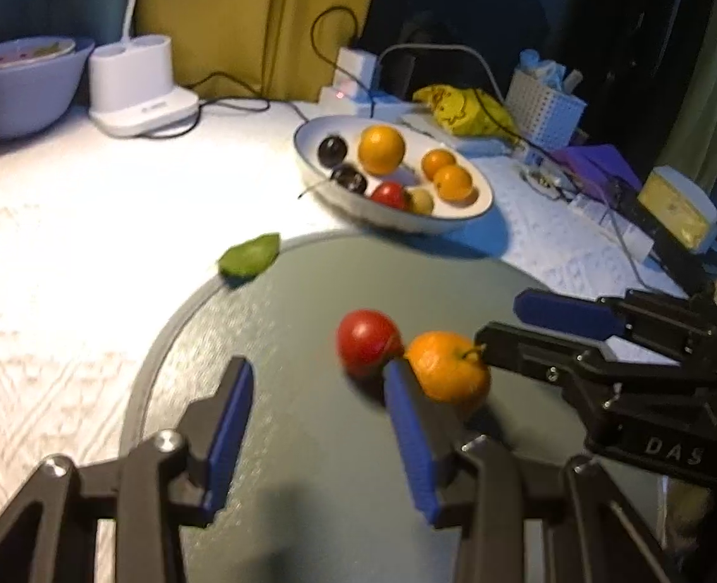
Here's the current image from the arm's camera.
Relative to the camera, point (262, 188) sits at a depth of 28.0 centimeters.
In the depth comparison of point (566, 165) and point (313, 311), the closer one is point (313, 311).
Of the pair point (87, 277) and point (604, 398), the one farther out is point (87, 277).
In this image, the depth of point (439, 490) is roughly 7.2 centimeters.
The distance from point (87, 277) to point (405, 582) is 21.1 centimeters.
The Euclidean distance from point (604, 398) to point (439, 490) measures 6.9 centimeters.
